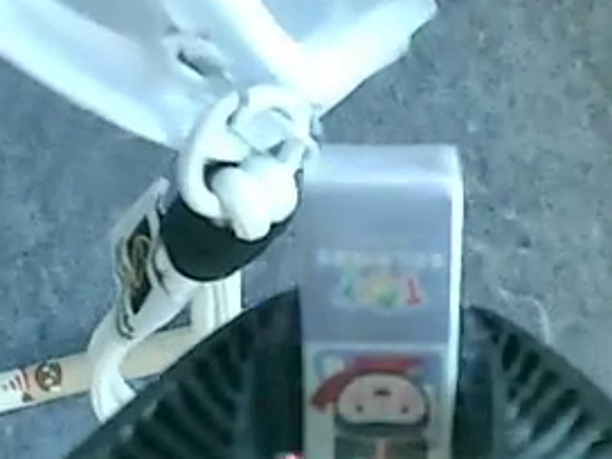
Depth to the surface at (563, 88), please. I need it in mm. 345
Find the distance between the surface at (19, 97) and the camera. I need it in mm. 314
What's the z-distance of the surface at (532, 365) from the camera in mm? 113
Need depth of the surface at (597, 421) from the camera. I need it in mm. 102
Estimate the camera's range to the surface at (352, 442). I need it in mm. 116
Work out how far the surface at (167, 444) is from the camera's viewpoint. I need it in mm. 102
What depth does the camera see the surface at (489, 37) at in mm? 342
